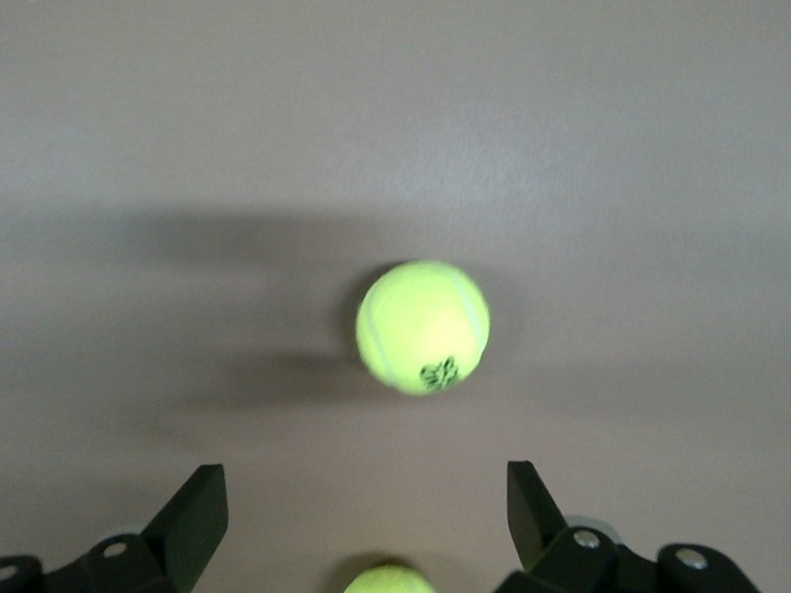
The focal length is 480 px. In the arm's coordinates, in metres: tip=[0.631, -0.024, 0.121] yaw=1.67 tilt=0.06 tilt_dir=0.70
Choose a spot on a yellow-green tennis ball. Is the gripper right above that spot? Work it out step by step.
Yellow-green tennis ball: pixel (424, 314)
Spot straight below the gripper: (370, 363)
Gap right in the image ≈ 0.026 m
Gap up in the image ≈ 0.042 m
Image right, in the arm's axes = (cos(yaw), sin(yaw)) = (cos(1.67), sin(1.67)) = (-0.099, 0.995)
Image up, in the arm's axes = (-sin(yaw), cos(yaw)) = (-0.995, -0.099)
Move = gap right * image right + gap up * image up = 0.026 * (-0.099, 0.995) + 0.042 * (-0.995, -0.099) = (-0.044, 0.022) m
New position = tip + move = (0.631, -0.024) + (-0.044, 0.022) = (0.587, -0.002) m
Distance to move = sqrt((-0.044)^2 + 0.022^2) = 0.049 m
Lined up (within 0.02 m)? 0.049 >= 0.02, so no
